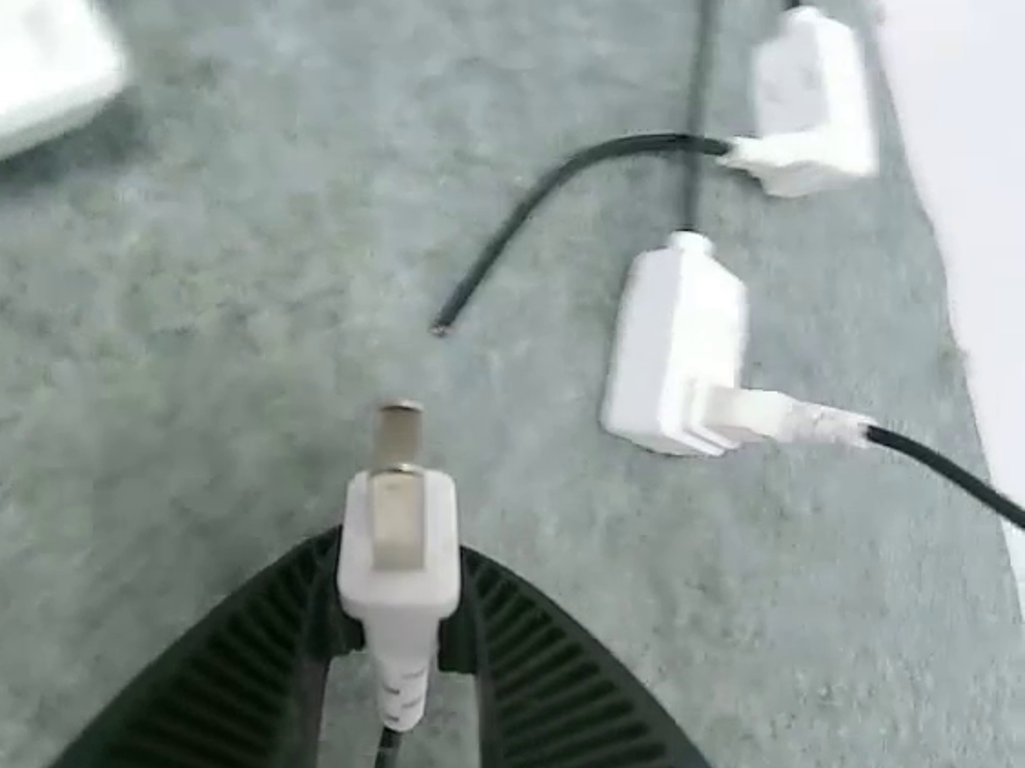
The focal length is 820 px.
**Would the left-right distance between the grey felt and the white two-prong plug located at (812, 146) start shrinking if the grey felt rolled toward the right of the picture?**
yes

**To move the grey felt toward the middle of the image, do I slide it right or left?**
right

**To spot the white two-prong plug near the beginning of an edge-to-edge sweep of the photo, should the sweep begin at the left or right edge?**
right

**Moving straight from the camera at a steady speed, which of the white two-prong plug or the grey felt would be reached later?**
the white two-prong plug

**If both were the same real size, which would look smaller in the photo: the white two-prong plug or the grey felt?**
the white two-prong plug

